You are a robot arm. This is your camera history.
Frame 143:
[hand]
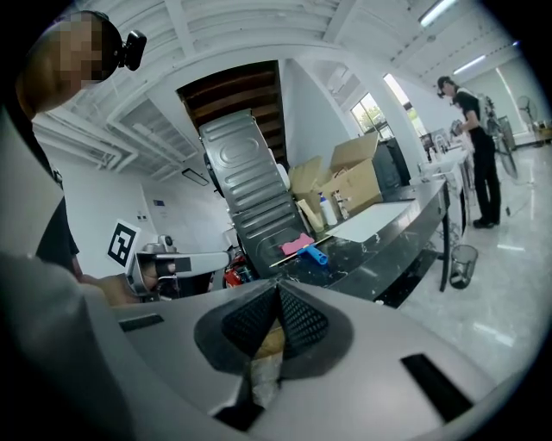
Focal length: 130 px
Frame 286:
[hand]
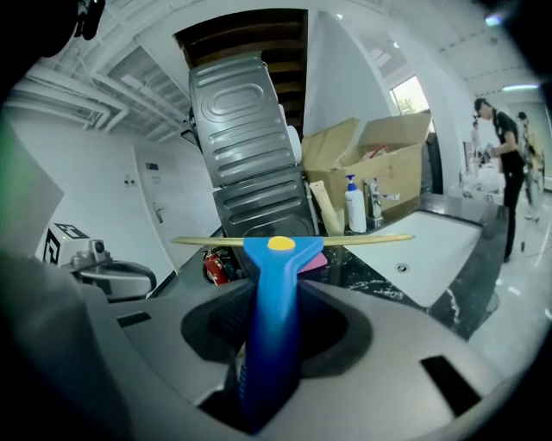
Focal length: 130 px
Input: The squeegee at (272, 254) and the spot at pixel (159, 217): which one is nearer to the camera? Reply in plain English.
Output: The squeegee at (272, 254) is closer to the camera.
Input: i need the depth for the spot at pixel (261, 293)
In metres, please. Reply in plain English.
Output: 0.09 m or so.
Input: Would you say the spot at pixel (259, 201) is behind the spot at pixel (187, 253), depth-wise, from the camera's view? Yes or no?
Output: no
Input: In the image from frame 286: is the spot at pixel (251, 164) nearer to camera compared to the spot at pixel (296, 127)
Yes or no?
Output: yes
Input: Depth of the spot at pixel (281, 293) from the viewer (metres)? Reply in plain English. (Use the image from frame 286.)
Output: The spot at pixel (281, 293) sits about 0.09 m away.
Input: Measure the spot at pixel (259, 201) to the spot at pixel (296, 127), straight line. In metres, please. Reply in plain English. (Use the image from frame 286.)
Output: Estimated: 1.77 m.
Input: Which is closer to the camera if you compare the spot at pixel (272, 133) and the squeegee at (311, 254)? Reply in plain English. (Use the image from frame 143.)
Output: That would be the squeegee at (311, 254).
